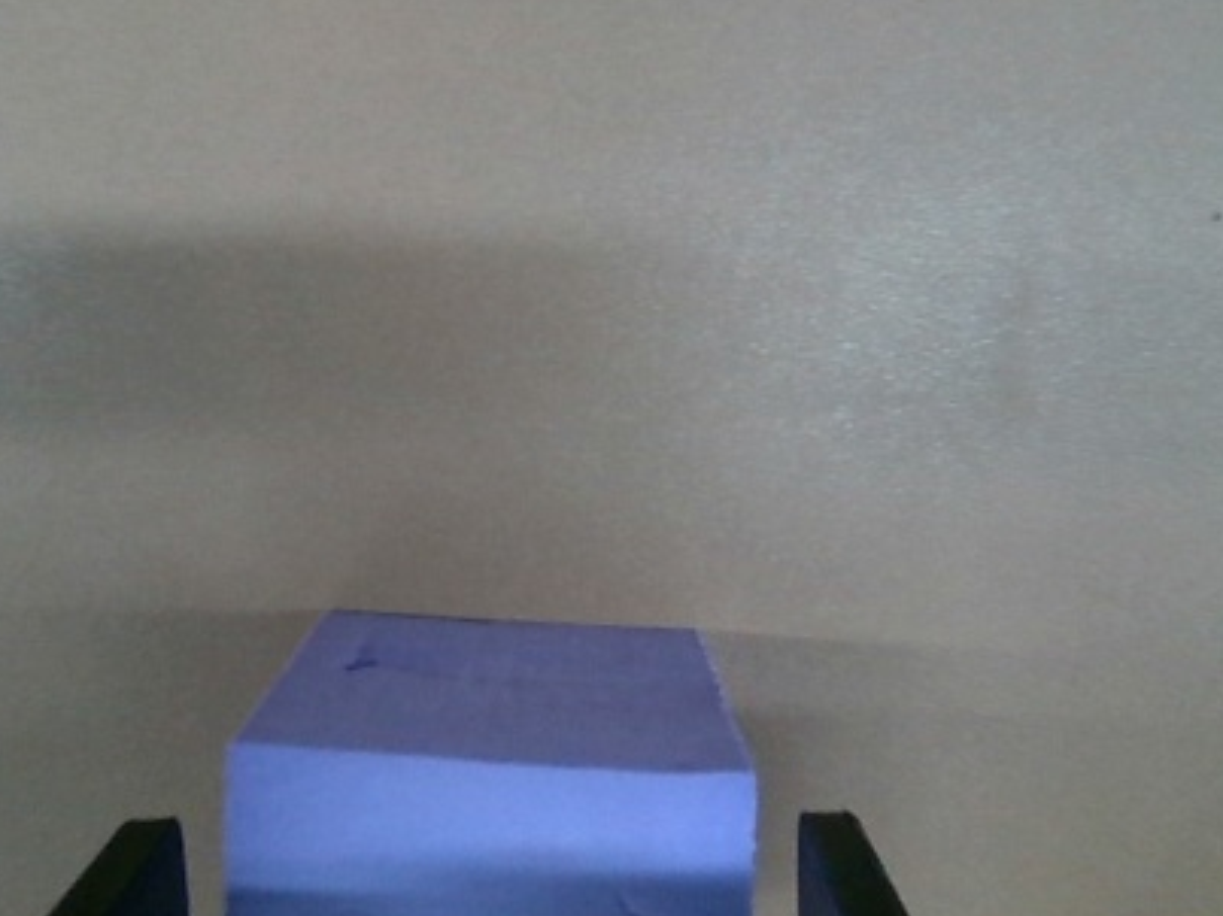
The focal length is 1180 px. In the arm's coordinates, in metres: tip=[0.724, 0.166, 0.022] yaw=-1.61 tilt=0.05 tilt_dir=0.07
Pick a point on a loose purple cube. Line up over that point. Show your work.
Loose purple cube: at (493, 735)
Where the gripper would land: (491, 847)
Offset right in the picture ≈ 0.003 m
Offset up in the picture ≈ 0.025 m
Picture right, in the arm's axes = (cos(yaw), sin(yaw)) = (cos(-1.61), sin(-1.61)) = (-0.039, -0.999)
Picture up, in the arm's axes = (-sin(yaw), cos(yaw)) = (0.999, -0.039)
Move = offset right × picture right + offset up × picture up = 0.003 × (-0.039, -0.999) + 0.025 × (0.999, -0.039) = (0.025, -0.004) m
Goal = tip + move = (0.724, 0.166) + (0.025, -0.004) = (0.749, 0.162) m
Length of the move = √(0.025² + (-0.004)²) = 0.025 m
Lined up to begin with (within 0.02 m)? 0.025 ≥ 0.02, so no
